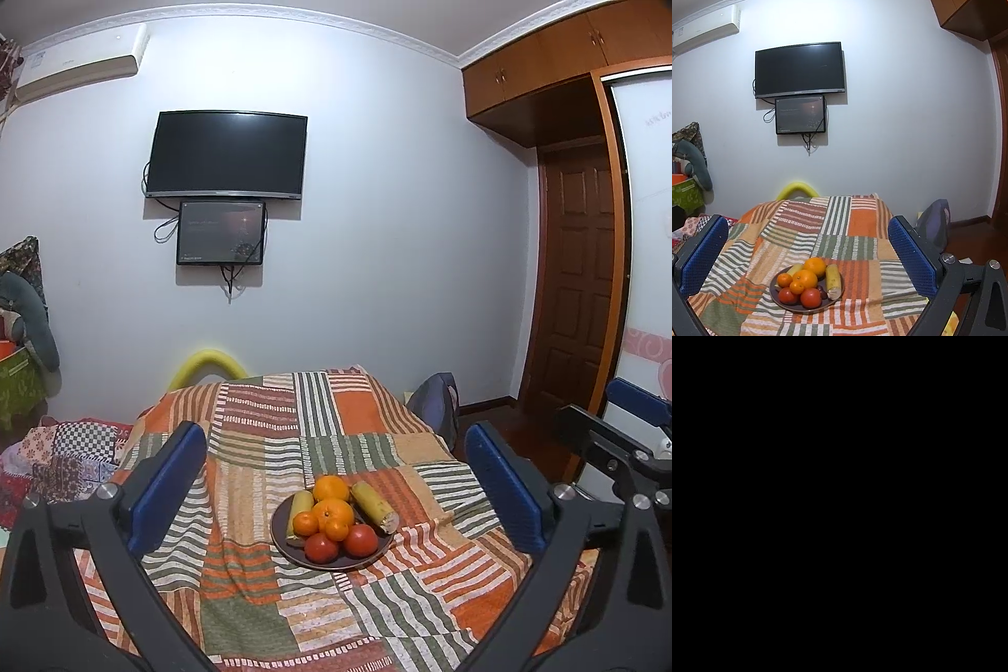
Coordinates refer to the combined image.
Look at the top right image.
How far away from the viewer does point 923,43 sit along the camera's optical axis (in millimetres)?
1367

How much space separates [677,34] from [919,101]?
8.406 ft

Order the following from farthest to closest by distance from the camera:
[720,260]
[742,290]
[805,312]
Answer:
[720,260] > [742,290] > [805,312]

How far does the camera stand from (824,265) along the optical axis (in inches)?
18.87

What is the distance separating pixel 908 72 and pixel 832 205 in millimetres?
1288

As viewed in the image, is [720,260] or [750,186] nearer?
[720,260]

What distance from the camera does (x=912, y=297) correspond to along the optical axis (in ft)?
1.232

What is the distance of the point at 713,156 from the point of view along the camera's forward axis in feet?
4.903

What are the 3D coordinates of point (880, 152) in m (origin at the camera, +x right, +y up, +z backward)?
(0.330, 0.124, -1.539)

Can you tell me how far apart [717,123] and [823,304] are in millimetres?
1682

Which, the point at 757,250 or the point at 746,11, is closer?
the point at 757,250

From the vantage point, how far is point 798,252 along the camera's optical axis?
58.3 centimetres

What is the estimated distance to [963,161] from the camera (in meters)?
1.578

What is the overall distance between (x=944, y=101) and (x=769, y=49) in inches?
62.14

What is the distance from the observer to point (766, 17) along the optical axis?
1.273m

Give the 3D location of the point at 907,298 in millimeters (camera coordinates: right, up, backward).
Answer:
(183, -320, -376)

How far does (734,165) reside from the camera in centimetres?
152.0

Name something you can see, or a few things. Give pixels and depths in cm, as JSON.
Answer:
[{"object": "dark round plate", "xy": [778, 302], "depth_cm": 35.8}, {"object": "grey bag", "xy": [935, 222], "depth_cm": 137.3}, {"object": "striped patchwork cloth", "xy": [843, 244], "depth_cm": 63.9}]
